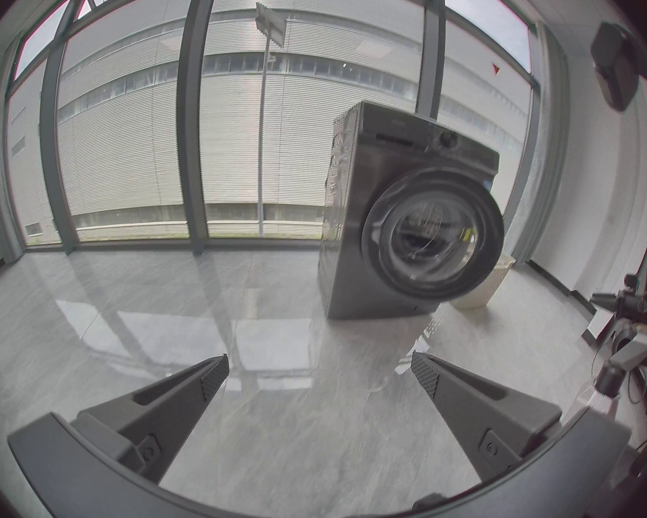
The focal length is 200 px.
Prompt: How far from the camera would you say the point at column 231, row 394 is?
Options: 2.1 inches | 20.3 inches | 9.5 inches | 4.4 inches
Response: 20.3 inches

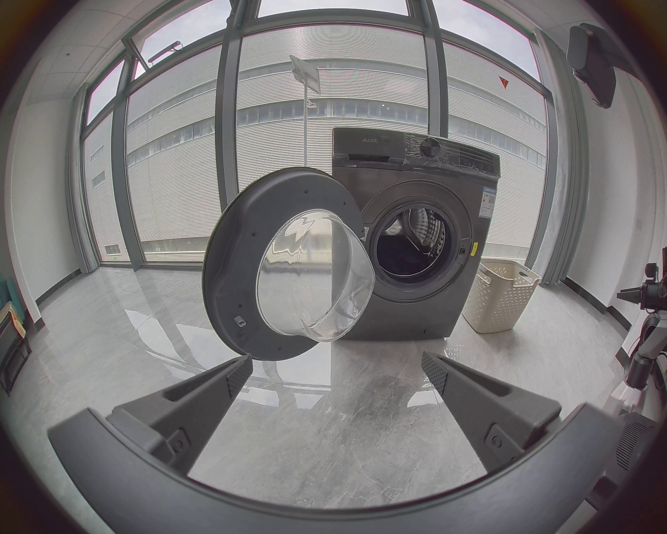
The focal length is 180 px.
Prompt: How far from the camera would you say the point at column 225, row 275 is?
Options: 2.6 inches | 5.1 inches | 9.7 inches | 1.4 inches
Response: 9.7 inches

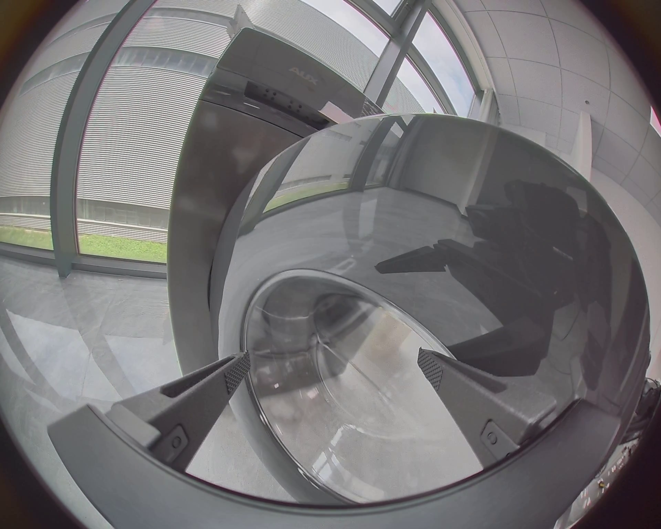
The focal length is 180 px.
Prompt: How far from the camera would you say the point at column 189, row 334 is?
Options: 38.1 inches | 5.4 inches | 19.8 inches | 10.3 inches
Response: 10.3 inches

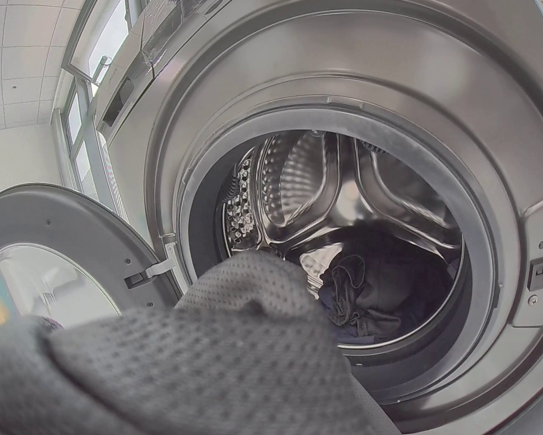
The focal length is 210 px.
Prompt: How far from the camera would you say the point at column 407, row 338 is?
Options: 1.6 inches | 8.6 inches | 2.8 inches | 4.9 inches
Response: 8.6 inches

